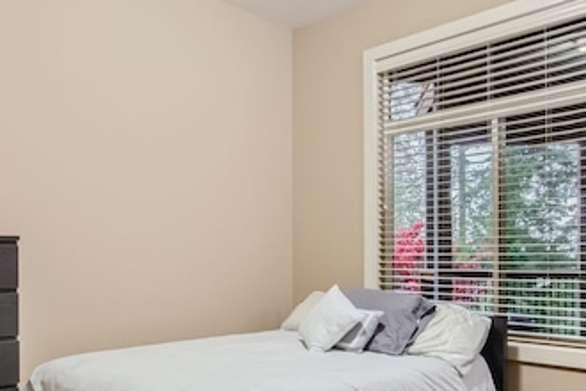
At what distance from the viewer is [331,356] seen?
2650 mm

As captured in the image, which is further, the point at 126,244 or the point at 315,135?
the point at 315,135

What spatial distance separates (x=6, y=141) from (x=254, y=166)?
1714 mm

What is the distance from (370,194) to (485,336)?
1.36m

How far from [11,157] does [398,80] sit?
96.8 inches

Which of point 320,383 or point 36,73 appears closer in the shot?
point 320,383

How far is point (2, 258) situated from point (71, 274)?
0.68 m

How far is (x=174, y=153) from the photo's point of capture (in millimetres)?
3764

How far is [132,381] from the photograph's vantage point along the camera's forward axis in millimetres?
2050

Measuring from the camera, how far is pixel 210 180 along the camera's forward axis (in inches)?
155

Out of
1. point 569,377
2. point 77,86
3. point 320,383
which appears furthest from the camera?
point 77,86

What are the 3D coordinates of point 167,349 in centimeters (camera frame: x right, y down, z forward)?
(-64, 80, 276)

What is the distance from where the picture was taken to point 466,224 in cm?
337

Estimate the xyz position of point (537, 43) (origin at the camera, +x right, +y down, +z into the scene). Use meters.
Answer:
(1.40, -0.85, 3.15)

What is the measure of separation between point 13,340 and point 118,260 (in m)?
0.93

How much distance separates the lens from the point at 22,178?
3.08 m

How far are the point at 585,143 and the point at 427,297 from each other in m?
1.32

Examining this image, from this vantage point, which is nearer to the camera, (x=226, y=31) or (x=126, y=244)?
(x=126, y=244)

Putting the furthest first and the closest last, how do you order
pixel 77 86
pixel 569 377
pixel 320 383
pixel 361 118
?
pixel 361 118 > pixel 77 86 > pixel 569 377 > pixel 320 383

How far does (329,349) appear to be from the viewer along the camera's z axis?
284cm

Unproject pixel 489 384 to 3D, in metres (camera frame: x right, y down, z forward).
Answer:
(1.08, 1.03, 2.78)

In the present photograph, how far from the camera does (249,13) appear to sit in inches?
170

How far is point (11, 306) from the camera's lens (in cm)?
254
